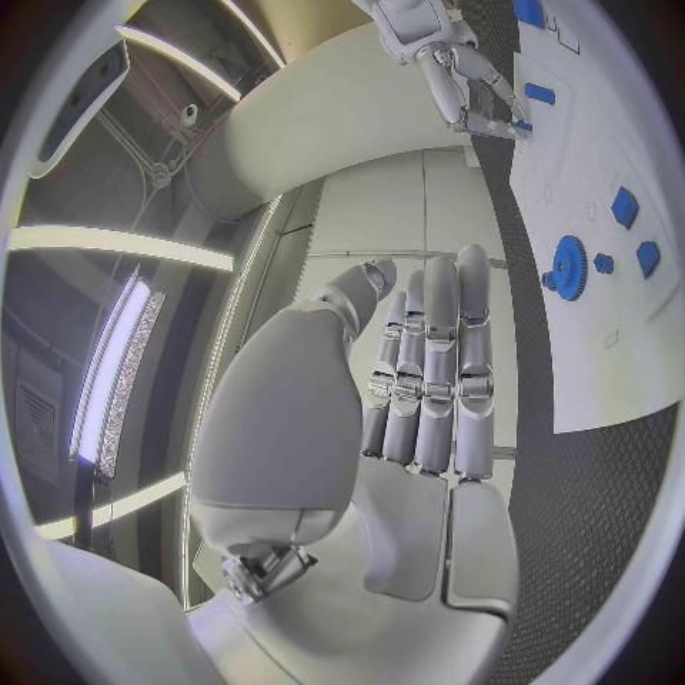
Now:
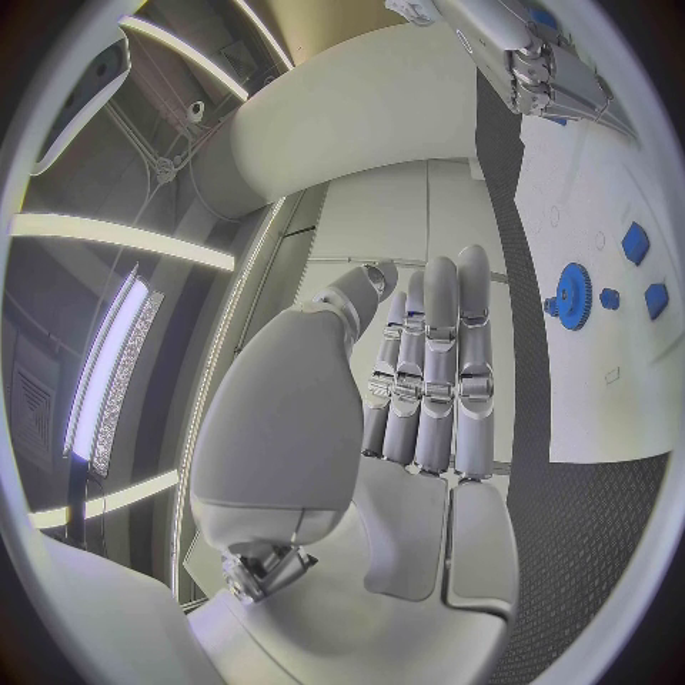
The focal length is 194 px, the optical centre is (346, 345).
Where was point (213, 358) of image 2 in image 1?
[216, 359]
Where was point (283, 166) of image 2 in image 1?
[278, 164]
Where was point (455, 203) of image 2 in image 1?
[452, 192]
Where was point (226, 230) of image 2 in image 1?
[223, 231]
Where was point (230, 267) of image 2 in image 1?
[229, 267]
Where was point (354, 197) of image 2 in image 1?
[351, 191]
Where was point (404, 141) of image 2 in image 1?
[398, 133]
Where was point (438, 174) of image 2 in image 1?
[434, 164]
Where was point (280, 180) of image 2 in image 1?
[276, 178]
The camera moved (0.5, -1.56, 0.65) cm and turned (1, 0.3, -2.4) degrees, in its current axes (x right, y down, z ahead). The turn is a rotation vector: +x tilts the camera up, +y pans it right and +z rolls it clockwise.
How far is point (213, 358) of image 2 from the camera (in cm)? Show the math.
In image 1: (216, 359)
Lens distortion: too large to triangulate
Depth ≈ 146.6 cm
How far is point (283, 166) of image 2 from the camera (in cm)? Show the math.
In image 1: (278, 164)
Lens distortion: too large to triangulate
Depth ≈ 131.5 cm
